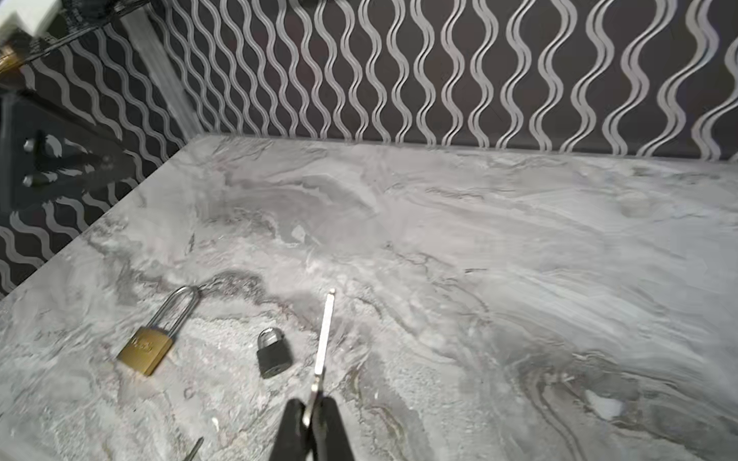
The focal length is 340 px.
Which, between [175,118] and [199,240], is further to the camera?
[175,118]

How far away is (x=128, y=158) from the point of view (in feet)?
0.748

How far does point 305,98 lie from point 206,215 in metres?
0.292

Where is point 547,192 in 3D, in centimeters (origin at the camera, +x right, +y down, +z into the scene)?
(21.2, -4.5, 46.6)

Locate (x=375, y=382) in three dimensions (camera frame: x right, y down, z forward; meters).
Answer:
(0.003, 0.134, 0.331)

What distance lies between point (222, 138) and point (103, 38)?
1.011 ft

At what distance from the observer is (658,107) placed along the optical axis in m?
0.476

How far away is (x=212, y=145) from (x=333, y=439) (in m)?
0.797

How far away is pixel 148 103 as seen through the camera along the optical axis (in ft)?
2.435

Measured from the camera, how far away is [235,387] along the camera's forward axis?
34.3 centimetres

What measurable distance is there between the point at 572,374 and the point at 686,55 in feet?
1.179

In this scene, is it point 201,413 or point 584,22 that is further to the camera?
point 584,22

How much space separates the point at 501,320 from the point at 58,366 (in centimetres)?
53.7

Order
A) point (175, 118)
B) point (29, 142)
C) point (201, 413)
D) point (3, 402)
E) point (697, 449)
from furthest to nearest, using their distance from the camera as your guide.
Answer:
point (175, 118) > point (3, 402) > point (201, 413) > point (697, 449) > point (29, 142)

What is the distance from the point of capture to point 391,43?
0.540 meters

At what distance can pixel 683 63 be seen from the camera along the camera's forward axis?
0.442 m

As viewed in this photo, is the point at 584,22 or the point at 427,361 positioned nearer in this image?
the point at 427,361

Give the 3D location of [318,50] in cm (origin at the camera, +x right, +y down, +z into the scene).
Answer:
(-9.4, -30.0, 59.3)

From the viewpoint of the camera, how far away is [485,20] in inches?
18.81

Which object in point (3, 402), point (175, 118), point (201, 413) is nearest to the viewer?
point (201, 413)

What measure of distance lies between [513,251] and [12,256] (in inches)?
33.25

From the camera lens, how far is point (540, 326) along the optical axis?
0.349 meters

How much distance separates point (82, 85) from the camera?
61.1cm
